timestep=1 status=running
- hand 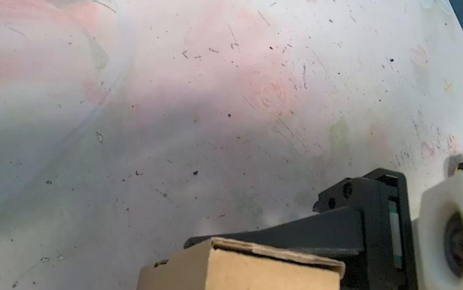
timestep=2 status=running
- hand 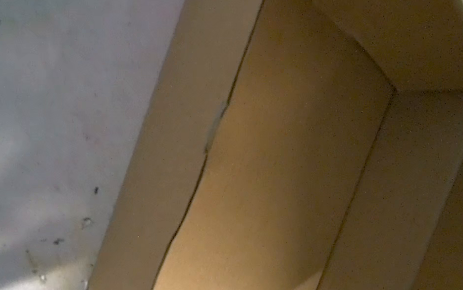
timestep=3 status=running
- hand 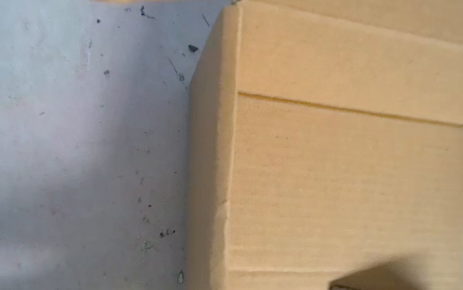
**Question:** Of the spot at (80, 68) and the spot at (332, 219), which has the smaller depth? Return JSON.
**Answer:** {"result": "spot at (80, 68)"}

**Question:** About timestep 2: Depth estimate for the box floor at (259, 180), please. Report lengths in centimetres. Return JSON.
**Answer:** {"result_cm": 15.6}

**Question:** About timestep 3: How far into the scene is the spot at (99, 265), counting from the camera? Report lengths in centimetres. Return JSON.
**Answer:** {"result_cm": 11.7}

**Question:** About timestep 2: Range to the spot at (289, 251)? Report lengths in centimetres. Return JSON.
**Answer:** {"result_cm": 17.9}

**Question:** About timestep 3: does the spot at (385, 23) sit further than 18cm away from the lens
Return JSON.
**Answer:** {"result": false}

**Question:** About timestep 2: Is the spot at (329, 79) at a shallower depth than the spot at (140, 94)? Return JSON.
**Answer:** {"result": false}

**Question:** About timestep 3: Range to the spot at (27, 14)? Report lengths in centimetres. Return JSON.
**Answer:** {"result_cm": 11.0}

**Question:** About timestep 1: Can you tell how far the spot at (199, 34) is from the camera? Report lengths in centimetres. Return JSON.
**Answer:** {"result_cm": 32.3}

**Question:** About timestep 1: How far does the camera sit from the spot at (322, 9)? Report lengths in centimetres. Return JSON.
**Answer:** {"result_cm": 42.8}

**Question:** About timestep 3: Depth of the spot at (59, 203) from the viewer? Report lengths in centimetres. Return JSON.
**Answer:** {"result_cm": 11.1}

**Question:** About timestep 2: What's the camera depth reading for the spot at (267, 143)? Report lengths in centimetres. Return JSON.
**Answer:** {"result_cm": 15.7}

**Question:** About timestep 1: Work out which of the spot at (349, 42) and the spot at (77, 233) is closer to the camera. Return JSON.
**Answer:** {"result": "spot at (77, 233)"}

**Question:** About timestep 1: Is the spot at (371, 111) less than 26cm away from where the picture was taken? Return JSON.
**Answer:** {"result": false}

